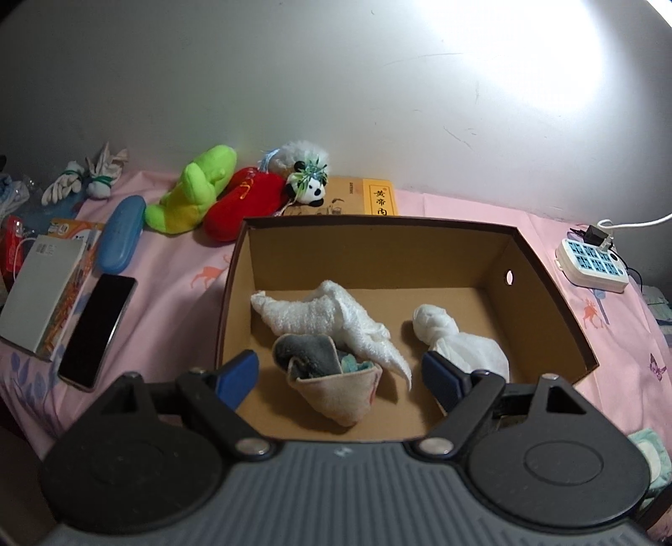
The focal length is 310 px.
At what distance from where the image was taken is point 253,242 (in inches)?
12.87

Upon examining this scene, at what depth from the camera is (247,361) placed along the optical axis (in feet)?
0.409

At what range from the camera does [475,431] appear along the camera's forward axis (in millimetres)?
65

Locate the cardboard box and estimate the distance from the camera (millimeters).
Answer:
[542,269], 310 millimeters

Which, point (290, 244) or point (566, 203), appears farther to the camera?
point (566, 203)

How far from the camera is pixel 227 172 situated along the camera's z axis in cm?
49.0

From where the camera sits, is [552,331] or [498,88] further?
[498,88]

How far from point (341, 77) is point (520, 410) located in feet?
1.721

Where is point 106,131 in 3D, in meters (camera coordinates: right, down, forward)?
(-0.525, -0.324, 0.476)

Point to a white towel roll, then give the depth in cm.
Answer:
[331,318], 29.9 cm

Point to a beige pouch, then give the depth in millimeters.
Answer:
[340, 395], 261 millimeters

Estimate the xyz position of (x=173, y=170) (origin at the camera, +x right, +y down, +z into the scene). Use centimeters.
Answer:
(-36.7, -23.1, 56.3)

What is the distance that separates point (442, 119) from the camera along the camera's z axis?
1.592 feet

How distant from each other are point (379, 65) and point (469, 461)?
0.537 m

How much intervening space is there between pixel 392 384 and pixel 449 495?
0.942ft

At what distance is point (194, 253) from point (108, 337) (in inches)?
7.26

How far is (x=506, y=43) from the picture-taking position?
36.3cm

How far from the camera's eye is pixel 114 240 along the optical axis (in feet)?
1.247

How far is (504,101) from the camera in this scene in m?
0.443

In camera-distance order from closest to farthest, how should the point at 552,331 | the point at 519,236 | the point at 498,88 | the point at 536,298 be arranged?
the point at 552,331, the point at 536,298, the point at 519,236, the point at 498,88
